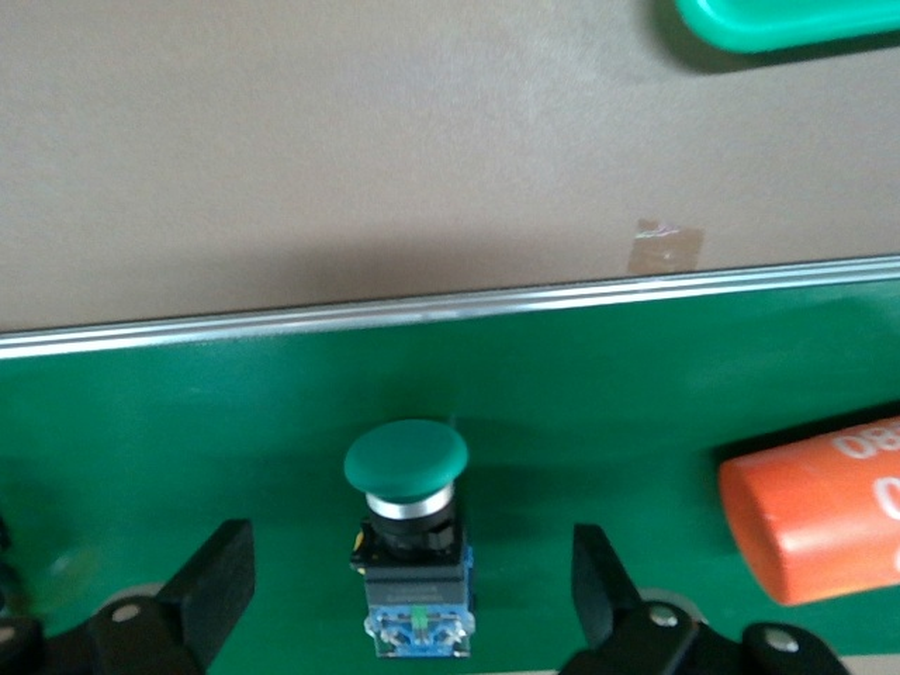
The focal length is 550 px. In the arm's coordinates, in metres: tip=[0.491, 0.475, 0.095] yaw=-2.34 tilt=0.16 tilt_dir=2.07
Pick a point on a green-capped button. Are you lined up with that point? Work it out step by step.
Green-capped button: pixel (408, 542)
Where the gripper would land: (420, 523)
Offset right in the image ≈ -0.004 m
Offset up in the image ≈ -0.007 m
Image right, in the arm's axes = (cos(yaw), sin(yaw)) = (cos(-2.34), sin(-2.34)) = (-0.696, -0.718)
Image up, in the arm's axes = (-sin(yaw), cos(yaw)) = (0.718, -0.696)
Move = offset right × image right + offset up × image up = -0.004 × (-0.696, -0.718) + (-0.007) × (0.718, -0.696) = (-0.002, 0.008) m
Goal = tip + move = (0.491, 0.475) + (-0.002, 0.008) = (0.489, 0.483) m
Length of the move = √((-0.002)² + 0.008²) = 0.008 m
Lined up (within 0.02 m)? 0.008 < 0.02, so yes
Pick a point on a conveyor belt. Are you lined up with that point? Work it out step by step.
Conveyor belt: pixel (633, 380)
Where the gripper would land: (420, 523)
Offset right in the image ≈ 0.070 m
Offset up in the image ≈ 0.040 m
Image right, in the arm's axes = (cos(yaw), sin(yaw)) = (cos(-2.34), sin(-2.34)) = (-0.696, -0.718)
Image up, in the arm's axes = (-sin(yaw), cos(yaw)) = (0.718, -0.696)
Move = offset right × image right + offset up × image up = 0.070 × (-0.696, -0.718) + 0.040 × (0.718, -0.696) = (-0.020, -0.078) m
Goal = tip + move = (0.491, 0.475) + (-0.020, -0.078) = (0.471, 0.397) m
Length of the move = √((-0.020)² + (-0.078)²) = 0.081 m
Lined up (within 0.02 m)? 0.081 ≥ 0.02, so no
